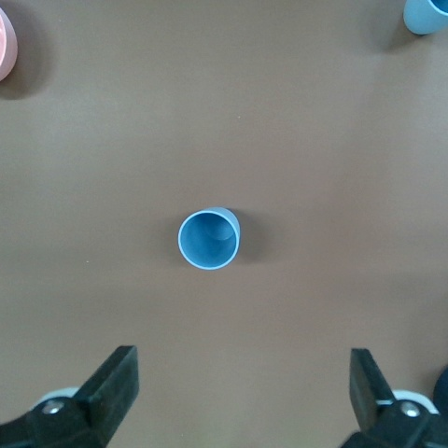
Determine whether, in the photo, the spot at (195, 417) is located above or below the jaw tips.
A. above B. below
B
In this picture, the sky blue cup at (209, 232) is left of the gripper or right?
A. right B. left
B
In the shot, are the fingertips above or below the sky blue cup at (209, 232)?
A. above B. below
B
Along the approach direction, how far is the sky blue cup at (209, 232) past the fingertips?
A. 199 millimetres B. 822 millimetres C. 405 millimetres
C
